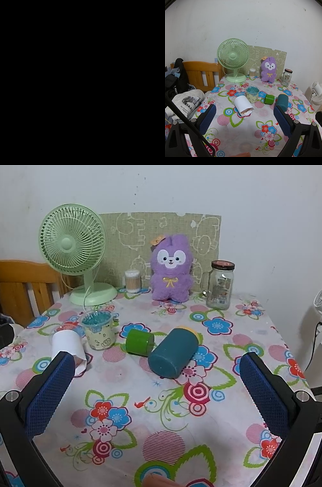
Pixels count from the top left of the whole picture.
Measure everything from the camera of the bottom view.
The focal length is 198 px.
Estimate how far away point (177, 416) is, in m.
0.268
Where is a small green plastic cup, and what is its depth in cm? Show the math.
Pixel: (139, 342)
Opposite edges: (137, 355), (142, 330)
Size in pixels = √((142 - 137)² + (355 - 330)²) = 25 px
Real size ≈ 5.3 cm
Depth = focal length · real size / size in pixels = 198 · 5.3 / 25 = 42.0 cm
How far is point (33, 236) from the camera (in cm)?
72.5
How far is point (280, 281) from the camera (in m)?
0.672
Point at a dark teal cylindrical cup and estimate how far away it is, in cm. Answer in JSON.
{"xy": [173, 353], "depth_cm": 34.2}
